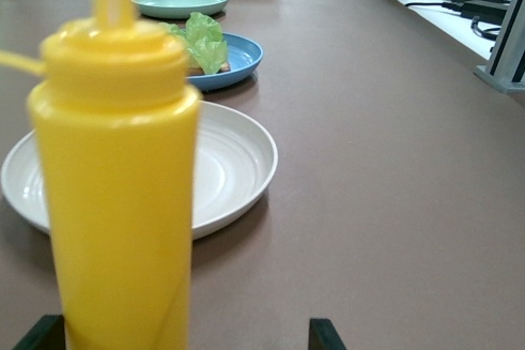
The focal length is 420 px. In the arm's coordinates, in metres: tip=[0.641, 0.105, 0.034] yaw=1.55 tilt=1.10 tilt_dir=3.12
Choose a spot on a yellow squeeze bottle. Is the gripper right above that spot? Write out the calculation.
Yellow squeeze bottle: at (116, 228)
Spot straight below the gripper: (191, 327)
Offset right in the image ≈ -0.017 m
Offset up in the image ≈ -0.018 m (measured in the arm's xy plane; from this camera angle, the point appears above the landing spot)
Image right, in the arm's axes = (cos(yaw), sin(yaw)) = (cos(1.55), sin(1.55)) = (0.021, 1.000)
Image up, in the arm's axes = (-sin(yaw), cos(yaw)) = (-1.000, 0.021)
Move = offset right * image right + offset up * image up = -0.017 * (0.021, 1.000) + (-0.018) * (-1.000, 0.021) = (0.018, -0.017) m
Goal = tip + move = (0.641, 0.105) + (0.018, -0.017) = (0.659, 0.088) m
Distance to move = sqrt(0.018^2 + (-0.017)^2) = 0.025 m
Lined up (within 0.02 m)? 0.025 >= 0.02, so no
